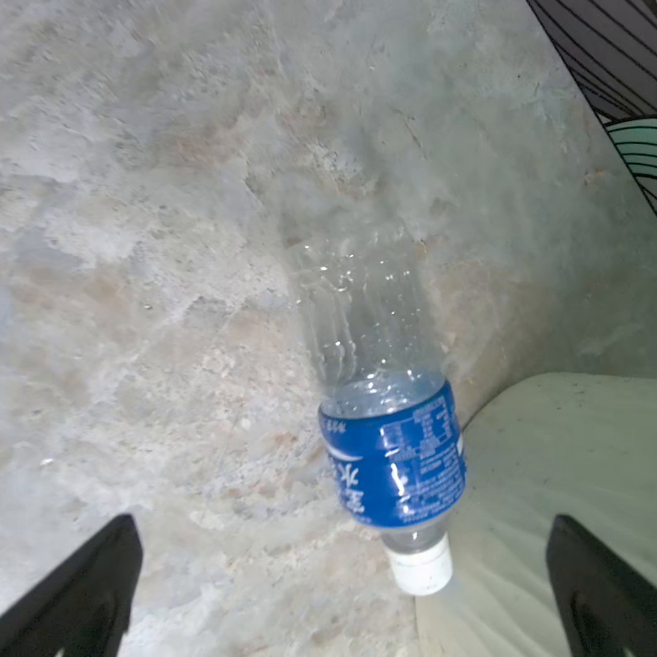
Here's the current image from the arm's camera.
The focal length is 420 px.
**Relative to the blue label located at (x=396, y=458), how far left/right, up/down and forward/back is the white cap located at (x=421, y=569), using the camera's directions? (in centimeters) Roughly is fine.**
Right 1 cm / down 5 cm / forward 2 cm

**Lateral avoidance of the bottle: which direction should the gripper move?**
Left

**On screen, must the bottle move down or up to reach the white cap located at (x=421, y=569)?**
Down

